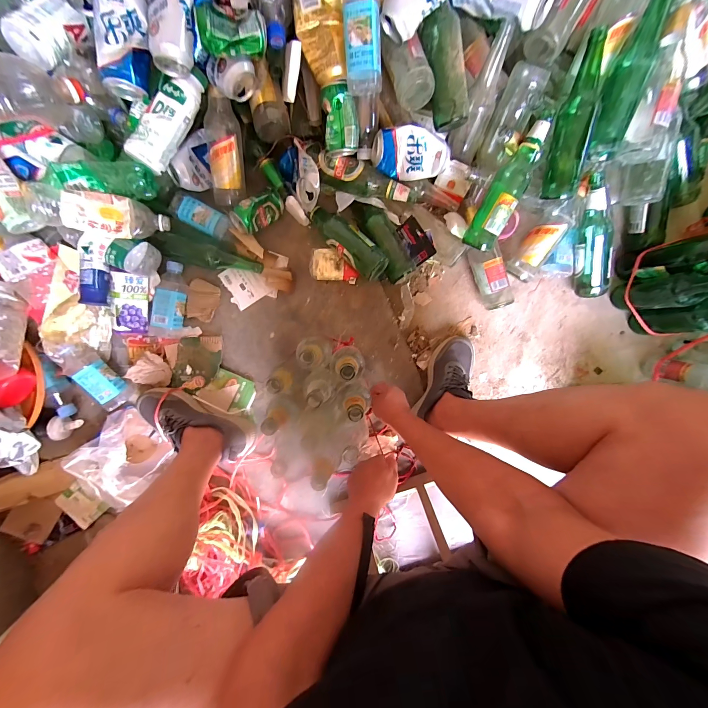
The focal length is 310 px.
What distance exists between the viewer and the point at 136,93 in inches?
21.18

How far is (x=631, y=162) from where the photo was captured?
65.3 centimetres

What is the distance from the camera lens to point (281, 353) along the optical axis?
75.9cm

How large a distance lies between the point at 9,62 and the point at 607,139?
1.039m

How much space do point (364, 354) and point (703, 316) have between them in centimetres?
68.9

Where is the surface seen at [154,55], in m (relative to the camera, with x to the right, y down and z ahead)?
(-0.321, -0.481, 0.496)

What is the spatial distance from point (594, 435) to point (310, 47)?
0.745 meters

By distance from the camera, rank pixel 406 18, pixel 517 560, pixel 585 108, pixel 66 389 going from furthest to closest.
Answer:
pixel 66 389, pixel 585 108, pixel 406 18, pixel 517 560

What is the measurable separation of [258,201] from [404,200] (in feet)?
1.031

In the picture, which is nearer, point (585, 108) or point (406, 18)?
point (406, 18)

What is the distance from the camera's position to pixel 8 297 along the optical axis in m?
0.604

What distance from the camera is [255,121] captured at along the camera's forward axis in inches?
23.53

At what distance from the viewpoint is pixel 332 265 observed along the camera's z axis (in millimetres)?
717

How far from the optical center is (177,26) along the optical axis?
0.480 m

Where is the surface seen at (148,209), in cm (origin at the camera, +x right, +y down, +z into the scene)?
(-40.7, -28.7, 61.0)

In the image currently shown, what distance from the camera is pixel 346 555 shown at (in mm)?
403

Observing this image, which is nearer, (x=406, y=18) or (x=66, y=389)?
(x=406, y=18)

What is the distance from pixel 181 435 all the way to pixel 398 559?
1.962ft

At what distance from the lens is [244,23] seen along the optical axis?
501 mm

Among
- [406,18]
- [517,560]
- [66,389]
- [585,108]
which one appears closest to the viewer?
[517,560]

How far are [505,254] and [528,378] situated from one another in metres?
0.318

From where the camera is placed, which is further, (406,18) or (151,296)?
(151,296)

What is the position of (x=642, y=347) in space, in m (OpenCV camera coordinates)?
(0.729, -0.017, 0.779)
